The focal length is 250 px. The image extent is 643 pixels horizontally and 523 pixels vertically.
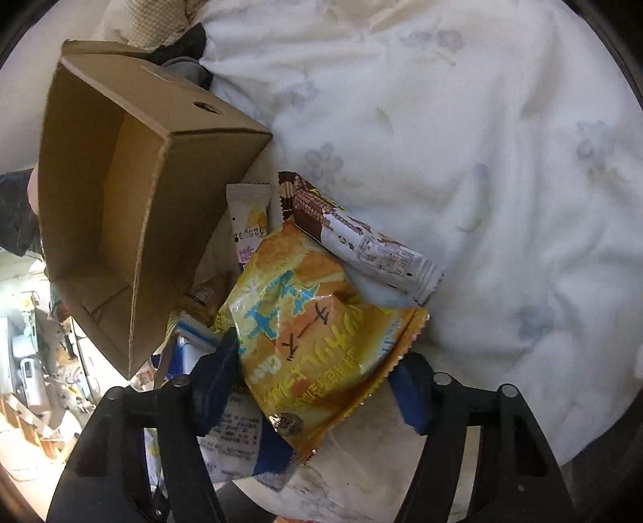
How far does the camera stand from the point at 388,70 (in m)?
0.083

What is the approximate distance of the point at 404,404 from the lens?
0.077m

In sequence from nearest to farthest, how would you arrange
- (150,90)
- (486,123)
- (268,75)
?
(486,123), (150,90), (268,75)

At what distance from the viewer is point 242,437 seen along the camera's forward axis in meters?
0.088

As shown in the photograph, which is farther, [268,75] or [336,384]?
[268,75]

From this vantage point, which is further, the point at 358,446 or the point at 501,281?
the point at 358,446

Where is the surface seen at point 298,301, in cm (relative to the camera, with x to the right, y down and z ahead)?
(-0.5, 1.3, 9.3)

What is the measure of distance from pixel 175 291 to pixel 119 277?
178 mm

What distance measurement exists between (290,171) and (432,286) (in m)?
0.086

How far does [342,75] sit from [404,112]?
41 mm

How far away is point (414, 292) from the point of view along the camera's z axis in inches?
3.85

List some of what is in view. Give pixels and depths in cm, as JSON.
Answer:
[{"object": "white stick pack", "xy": [247, 217], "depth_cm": 14.2}, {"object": "box", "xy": [133, 225], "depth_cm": 22.4}, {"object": "white floral bedsheet", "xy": [482, 160], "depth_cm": 7.1}, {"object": "yellow-orange snack bag", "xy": [317, 322], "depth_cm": 8.8}, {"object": "brown wafer bar", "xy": [354, 233], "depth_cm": 10.0}]

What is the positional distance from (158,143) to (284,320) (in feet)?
0.655

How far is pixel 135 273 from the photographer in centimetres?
10.6

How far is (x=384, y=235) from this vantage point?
100 millimetres

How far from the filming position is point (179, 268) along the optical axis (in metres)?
0.164

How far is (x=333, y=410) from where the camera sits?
86 mm

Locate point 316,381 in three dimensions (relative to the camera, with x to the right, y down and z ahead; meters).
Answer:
(0.002, 0.041, 0.083)
